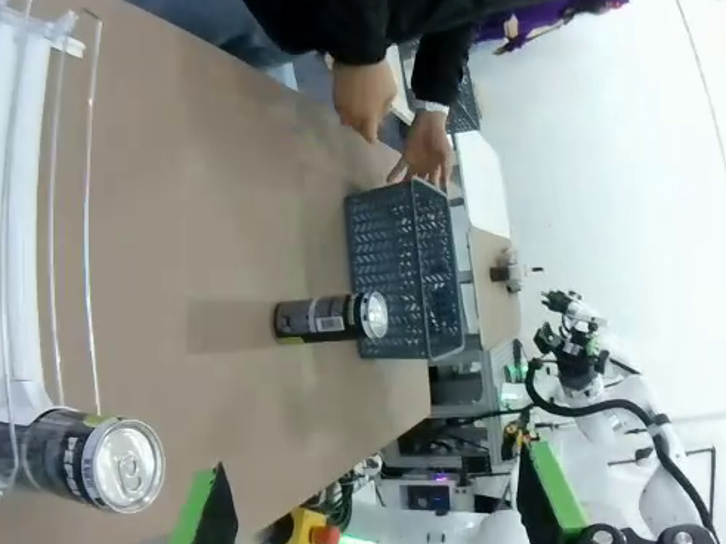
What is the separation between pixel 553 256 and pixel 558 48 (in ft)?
5.603

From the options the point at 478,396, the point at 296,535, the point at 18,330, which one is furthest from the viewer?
the point at 478,396

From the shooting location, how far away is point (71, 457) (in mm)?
253

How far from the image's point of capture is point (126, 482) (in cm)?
26.3

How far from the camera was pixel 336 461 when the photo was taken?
766 millimetres

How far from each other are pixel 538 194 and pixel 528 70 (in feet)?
3.404

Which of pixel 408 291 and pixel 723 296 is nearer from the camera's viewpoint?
pixel 408 291

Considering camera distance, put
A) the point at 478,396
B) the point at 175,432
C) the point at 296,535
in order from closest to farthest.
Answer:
the point at 175,432 < the point at 296,535 < the point at 478,396

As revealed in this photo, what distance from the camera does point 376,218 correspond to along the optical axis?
86.3 centimetres

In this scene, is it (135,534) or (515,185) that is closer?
(135,534)

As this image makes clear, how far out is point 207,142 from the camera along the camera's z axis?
1.934 feet

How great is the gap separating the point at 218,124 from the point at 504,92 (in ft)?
13.146

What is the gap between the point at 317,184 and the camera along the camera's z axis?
81.7 cm

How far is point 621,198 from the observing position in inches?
148.25

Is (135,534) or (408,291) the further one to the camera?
(408,291)

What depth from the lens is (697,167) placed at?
347.2 cm

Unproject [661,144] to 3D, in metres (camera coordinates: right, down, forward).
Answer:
(2.274, -0.998, 3.595)

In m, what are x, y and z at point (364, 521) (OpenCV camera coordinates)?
(0.004, 0.492, 0.986)

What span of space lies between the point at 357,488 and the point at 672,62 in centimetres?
402.6

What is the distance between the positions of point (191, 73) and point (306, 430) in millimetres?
482

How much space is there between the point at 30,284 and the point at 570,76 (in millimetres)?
4320

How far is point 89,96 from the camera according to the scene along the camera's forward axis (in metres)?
0.436

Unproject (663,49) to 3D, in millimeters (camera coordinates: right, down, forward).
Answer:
(2354, -1773, 3523)
